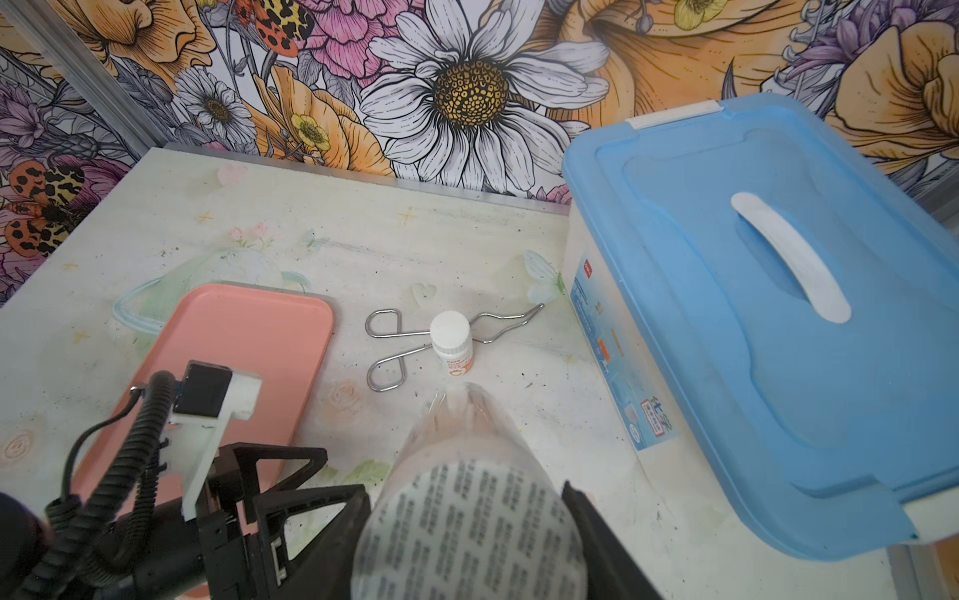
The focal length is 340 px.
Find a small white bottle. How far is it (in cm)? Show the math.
Position in the image: (451, 334)
Edge pixels: (433, 348), (471, 339)
Size in the image = √((471 − 433)² + (348 − 339)²) = 39 px
True size ≈ 4.0 cm
Distance = focal length × true size / size in the image = 340 × 4.0 / 39 = 34.9 cm
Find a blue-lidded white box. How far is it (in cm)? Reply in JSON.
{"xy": [760, 276], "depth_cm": 24.9}
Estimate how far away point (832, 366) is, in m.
0.22
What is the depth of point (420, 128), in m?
0.52
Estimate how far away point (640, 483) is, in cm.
35.3
